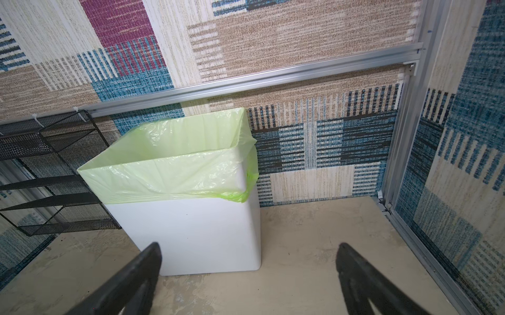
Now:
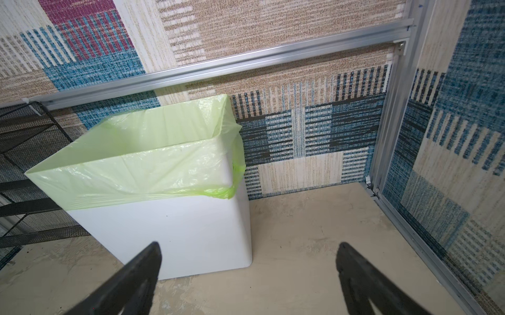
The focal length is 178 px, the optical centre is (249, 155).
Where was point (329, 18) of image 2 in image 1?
[340, 41]
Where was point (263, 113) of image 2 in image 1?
[277, 125]
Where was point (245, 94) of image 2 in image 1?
[260, 107]
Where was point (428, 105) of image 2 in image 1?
[439, 123]
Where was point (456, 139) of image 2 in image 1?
[467, 159]
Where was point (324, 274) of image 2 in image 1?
[331, 283]
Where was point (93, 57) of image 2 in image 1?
[131, 73]
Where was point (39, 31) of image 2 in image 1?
[92, 52]
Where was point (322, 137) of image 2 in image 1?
[333, 150]
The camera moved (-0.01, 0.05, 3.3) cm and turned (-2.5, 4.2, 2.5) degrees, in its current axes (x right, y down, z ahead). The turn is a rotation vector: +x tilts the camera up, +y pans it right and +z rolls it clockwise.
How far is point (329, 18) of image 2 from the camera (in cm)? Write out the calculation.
In image 1: (340, 41)
Lens distortion: small, but non-square pixels can throw off triangulation
Estimated depth ≈ 35.6 cm
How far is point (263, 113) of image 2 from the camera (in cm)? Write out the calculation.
In image 1: (277, 125)
Lens distortion: small
Corrected for the turn = (277, 125) rotated by (2.5, -4.2, -2.5) degrees = (262, 116)
Disparity in y = 116 - 113 = 3 px, too small to triangulate
Estimated depth ≈ 45.8 cm
